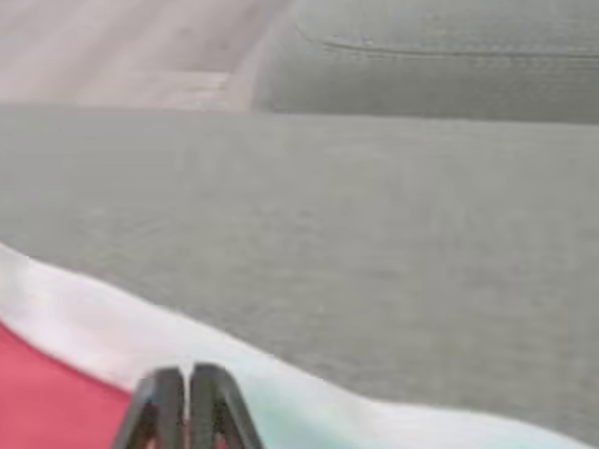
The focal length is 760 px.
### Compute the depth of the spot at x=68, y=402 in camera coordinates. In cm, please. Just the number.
15.0

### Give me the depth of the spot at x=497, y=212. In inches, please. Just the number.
8.5

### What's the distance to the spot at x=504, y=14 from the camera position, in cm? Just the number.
41.3

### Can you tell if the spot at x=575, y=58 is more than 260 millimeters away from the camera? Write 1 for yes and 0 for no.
1

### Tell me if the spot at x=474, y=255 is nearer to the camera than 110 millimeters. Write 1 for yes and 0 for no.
0

